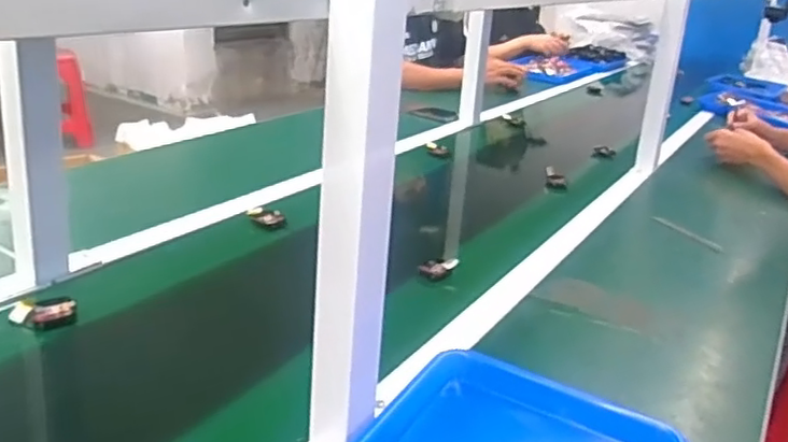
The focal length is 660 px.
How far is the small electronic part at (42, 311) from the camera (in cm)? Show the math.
Edge pixels: (8, 317), (77, 312)
Real size ≈ 7.2 cm
Apparent size = sqrt((77 - 8)^2 + (317 - 312)^2) = 69 px
Depth = focal length * real size / apparent size = 660 * 7.2 / 69 = 68.9 cm
